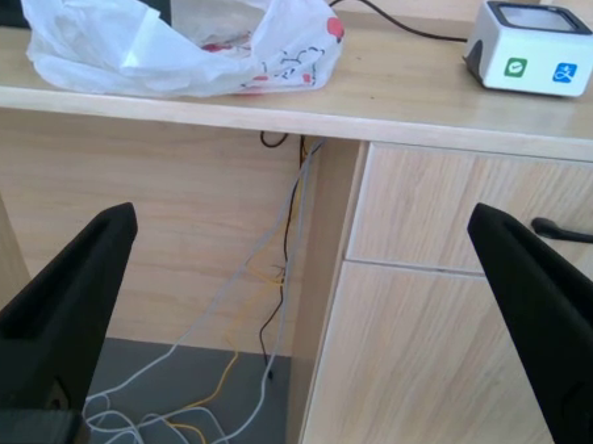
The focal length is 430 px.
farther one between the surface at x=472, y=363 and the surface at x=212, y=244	the surface at x=212, y=244
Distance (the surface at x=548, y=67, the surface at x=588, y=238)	164 millimetres
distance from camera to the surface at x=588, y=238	385 millimetres
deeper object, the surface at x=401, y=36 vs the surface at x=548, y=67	the surface at x=401, y=36
